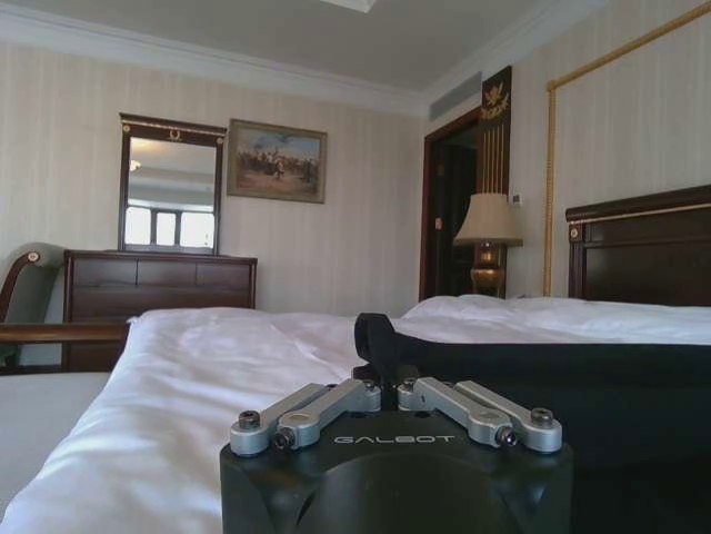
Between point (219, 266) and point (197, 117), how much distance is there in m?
1.26

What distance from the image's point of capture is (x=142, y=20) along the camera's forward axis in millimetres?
2999

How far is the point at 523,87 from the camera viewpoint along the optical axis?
9.466 ft

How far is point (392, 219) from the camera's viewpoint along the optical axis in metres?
3.98

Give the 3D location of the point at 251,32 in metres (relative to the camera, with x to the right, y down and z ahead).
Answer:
(-0.764, -1.714, 3.108)

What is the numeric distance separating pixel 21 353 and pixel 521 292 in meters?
3.28

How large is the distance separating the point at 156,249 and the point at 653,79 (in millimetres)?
3214

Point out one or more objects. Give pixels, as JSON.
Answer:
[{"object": "shirt", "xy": [578, 389]}]

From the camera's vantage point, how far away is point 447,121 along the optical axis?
12.263 feet

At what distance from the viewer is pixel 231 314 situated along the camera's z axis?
4.363 ft

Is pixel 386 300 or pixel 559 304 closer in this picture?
pixel 559 304

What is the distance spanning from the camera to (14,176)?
293.3 cm

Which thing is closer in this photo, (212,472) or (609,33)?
(212,472)

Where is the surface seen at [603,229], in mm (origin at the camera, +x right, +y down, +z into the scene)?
(1267, -223, 2252)

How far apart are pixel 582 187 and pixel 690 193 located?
61.8 cm

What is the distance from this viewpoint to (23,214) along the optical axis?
2.95 meters

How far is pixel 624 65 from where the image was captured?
222.0 centimetres

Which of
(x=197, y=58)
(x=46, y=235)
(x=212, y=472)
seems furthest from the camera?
(x=197, y=58)
